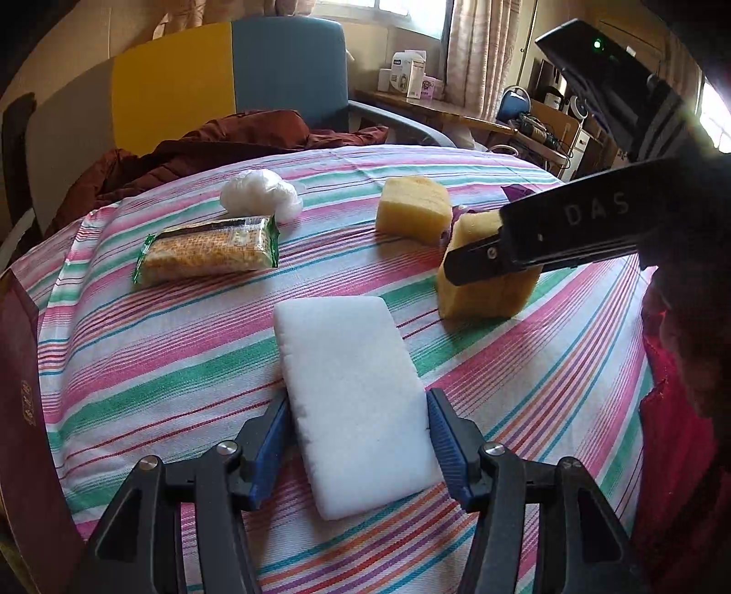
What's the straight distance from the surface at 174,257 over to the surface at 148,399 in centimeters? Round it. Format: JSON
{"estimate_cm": 9}
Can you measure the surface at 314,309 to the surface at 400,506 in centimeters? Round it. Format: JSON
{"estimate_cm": 9}
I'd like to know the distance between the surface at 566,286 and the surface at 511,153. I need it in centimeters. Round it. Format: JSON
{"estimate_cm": 96}
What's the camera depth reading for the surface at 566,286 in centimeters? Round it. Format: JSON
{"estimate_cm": 21}
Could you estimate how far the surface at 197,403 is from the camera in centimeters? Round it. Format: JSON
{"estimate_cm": 11}
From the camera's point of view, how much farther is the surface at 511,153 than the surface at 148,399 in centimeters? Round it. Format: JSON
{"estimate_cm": 72}
